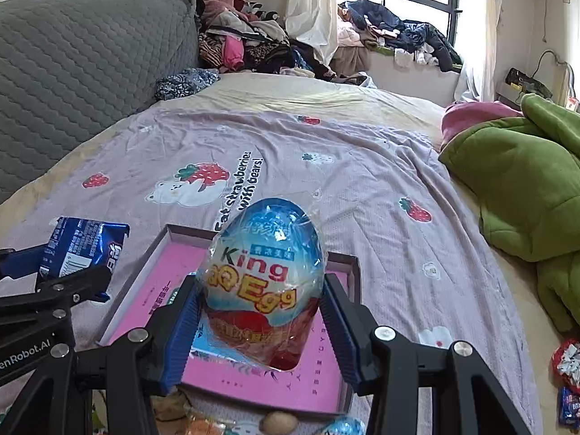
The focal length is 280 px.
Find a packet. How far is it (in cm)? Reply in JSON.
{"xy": [85, 246], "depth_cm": 16.1}
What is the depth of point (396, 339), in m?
0.07
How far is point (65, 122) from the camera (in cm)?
70.6
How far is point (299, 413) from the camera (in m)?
0.22
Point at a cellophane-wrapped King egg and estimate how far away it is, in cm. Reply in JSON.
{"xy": [265, 278], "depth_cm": 9.4}
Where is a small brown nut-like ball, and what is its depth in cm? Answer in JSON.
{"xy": [278, 423], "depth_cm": 20.9}
